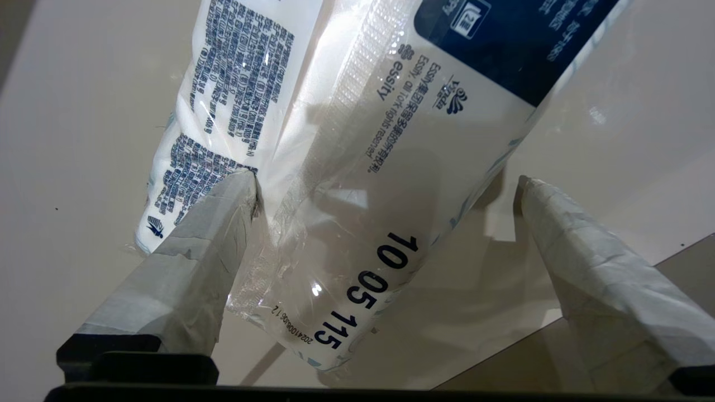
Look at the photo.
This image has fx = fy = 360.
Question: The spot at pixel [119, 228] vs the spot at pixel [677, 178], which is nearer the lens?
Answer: the spot at pixel [677, 178]

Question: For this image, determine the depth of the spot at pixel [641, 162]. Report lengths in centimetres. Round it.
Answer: roughly 13 centimeters

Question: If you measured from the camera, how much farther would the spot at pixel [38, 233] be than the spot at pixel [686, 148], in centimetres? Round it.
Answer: roughly 5 centimeters

